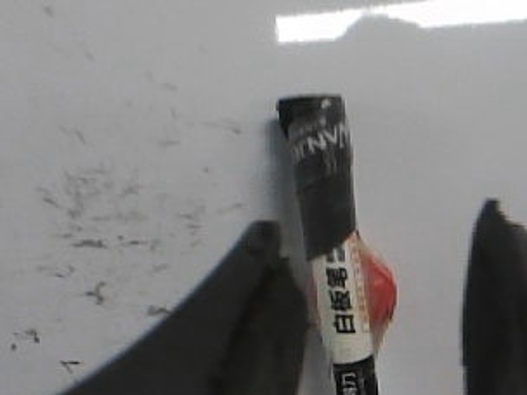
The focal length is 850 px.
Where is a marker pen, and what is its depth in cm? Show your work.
Location: (312, 120)
Edges: (319, 320), (370, 311)
Size in the image = √((370 − 319)² + (320 − 311)²) = 52 px
Real size ≈ 1.7 cm
Depth = focal length × real size / size in the image = 850 × 1.7 / 52 = 27.8 cm
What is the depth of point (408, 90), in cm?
29.9
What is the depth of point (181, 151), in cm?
28.4
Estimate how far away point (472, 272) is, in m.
0.12
